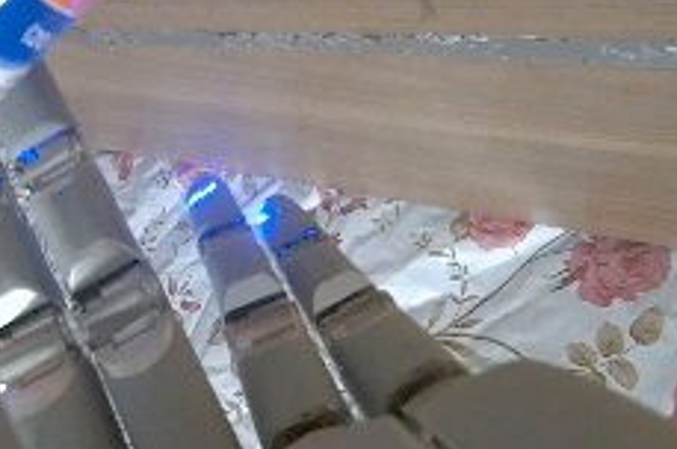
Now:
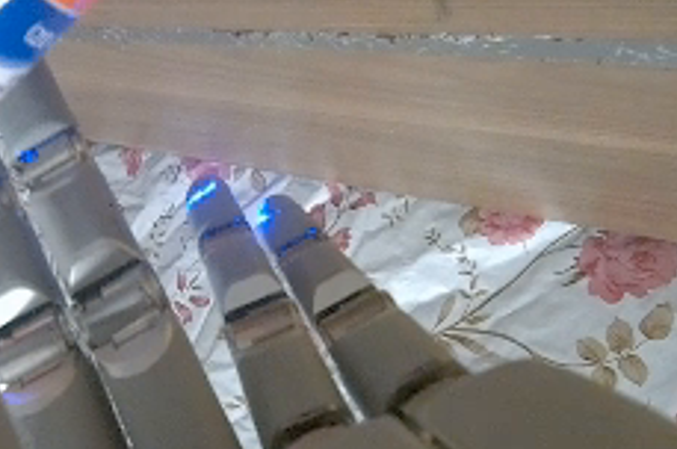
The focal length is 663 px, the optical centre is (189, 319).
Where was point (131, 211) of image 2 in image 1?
[125, 214]
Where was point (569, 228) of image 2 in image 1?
[559, 233]
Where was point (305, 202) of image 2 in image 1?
[302, 204]
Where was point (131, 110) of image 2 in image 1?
[121, 114]
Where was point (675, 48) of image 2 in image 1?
[660, 48]
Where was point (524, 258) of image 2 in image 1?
[515, 262]
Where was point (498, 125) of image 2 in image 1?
[485, 127]
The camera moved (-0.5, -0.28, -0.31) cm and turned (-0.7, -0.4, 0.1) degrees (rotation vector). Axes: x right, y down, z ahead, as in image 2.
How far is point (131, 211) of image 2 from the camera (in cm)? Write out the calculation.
Match in image 1: (125, 214)
Lens distortion: small, but non-square pixels can throw off triangulation
Depth by eye ~ 73.0 cm
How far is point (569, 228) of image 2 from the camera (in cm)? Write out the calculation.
Match in image 1: (559, 233)
Lens distortion: small, but non-square pixels can throw off triangulation
Depth by eye ~ 49.7 cm
